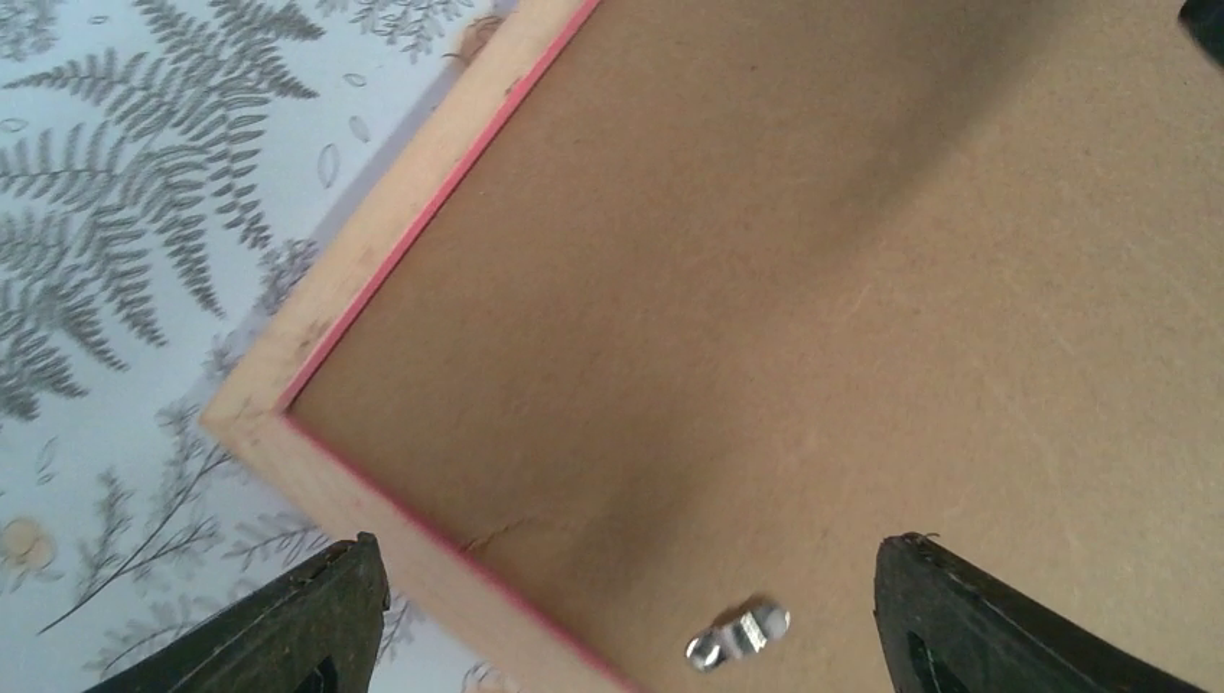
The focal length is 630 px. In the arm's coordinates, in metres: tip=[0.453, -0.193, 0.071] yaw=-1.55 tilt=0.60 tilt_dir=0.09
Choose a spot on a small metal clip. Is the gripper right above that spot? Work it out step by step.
Small metal clip: pixel (741, 634)
Where the gripper would land: (637, 531)
Gap right in the picture ≈ 0.023 m
Gap up in the picture ≈ -0.021 m
Picture right, in the arm's axes = (cos(yaw), sin(yaw)) = (cos(-1.55), sin(-1.55)) = (0.021, -1.000)
Picture up, in the arm's axes = (-sin(yaw), cos(yaw)) = (1.000, 0.021)
Move = gap right · picture right + gap up · picture up = 0.023 · (0.021, -1.000) + (-0.021) · (1.000, 0.021) = (-0.021, -0.023) m
Target = tip + move = (0.453, -0.193) + (-0.021, -0.023) = (0.432, -0.216) m
Distance to move = √((-0.021)² + (-0.023)²) = 0.031 m
Lined up (within 0.02 m)? 0.031 ≥ 0.02, so no
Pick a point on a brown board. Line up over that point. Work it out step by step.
Brown board: pixel (793, 314)
Where the gripper would land: (637, 531)
Gap right in the picture ≈ 0.037 m
Gap up in the picture ≈ 0.049 m
Picture right, in the arm's axes = (cos(yaw), sin(yaw)) = (cos(-1.55), sin(-1.55)) = (0.021, -1.000)
Picture up, in the arm's axes = (-sin(yaw), cos(yaw)) = (1.000, 0.021)
Move = gap right · picture right + gap up · picture up = 0.037 · (0.021, -1.000) + 0.049 · (1.000, 0.021) = (0.050, -0.036) m
Target = tip + move = (0.453, -0.193) + (0.050, -0.036) = (0.503, -0.229) m
Distance to move = √(0.050² + (-0.036)²) = 0.062 m
Lined up already (within 0.02 m)? 0.062 ≥ 0.02, so no
